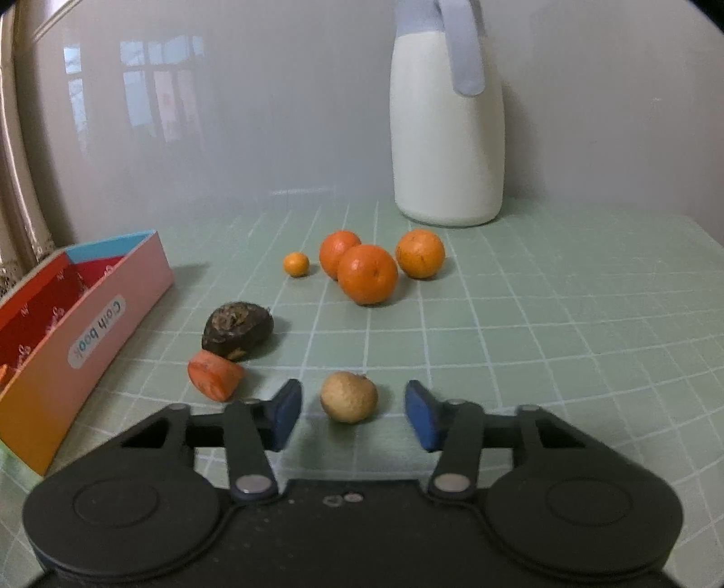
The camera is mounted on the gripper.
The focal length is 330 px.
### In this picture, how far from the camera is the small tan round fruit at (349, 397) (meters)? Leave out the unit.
0.148

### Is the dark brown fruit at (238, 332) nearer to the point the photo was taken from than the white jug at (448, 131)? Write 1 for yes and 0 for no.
1

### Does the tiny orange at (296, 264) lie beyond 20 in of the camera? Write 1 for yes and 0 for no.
0

